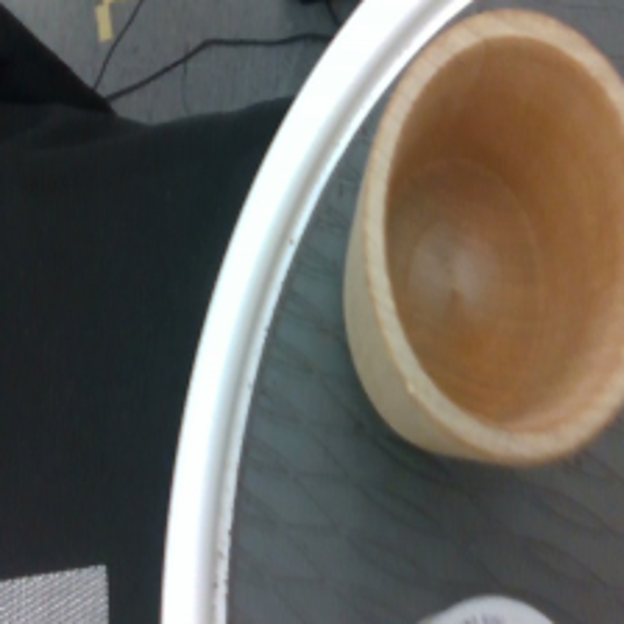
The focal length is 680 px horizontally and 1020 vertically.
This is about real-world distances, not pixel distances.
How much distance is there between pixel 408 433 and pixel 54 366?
0.27 metres

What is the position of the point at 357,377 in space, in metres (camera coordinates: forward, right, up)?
(0.197, 0.010, -0.012)

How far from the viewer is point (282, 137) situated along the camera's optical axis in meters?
0.20

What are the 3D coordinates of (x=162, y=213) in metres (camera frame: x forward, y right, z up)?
(0.390, -0.091, 0.038)

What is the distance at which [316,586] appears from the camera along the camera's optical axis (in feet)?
0.63

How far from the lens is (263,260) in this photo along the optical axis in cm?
19.2

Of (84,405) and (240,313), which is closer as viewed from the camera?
(240,313)

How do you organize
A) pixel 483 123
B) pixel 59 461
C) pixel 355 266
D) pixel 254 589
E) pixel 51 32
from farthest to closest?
pixel 51 32, pixel 59 461, pixel 254 589, pixel 483 123, pixel 355 266

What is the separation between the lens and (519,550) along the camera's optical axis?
0.640 ft

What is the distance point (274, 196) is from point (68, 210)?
23.7 cm

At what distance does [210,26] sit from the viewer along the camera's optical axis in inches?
46.55

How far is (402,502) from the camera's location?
194 millimetres

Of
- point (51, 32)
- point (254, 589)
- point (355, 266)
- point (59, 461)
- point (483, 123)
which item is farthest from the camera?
point (51, 32)

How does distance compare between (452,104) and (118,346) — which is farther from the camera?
(118,346)

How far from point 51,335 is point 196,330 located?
79 mm

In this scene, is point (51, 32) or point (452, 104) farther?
point (51, 32)

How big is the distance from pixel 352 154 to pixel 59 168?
25.1 cm

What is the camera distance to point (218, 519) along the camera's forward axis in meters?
0.19

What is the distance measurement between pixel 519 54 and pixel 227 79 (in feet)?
3.51

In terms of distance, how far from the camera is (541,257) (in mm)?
180

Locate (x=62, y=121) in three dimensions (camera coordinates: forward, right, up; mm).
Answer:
(421, -158, 78)

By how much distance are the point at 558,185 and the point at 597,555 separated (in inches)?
2.95

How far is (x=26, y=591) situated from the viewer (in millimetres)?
361
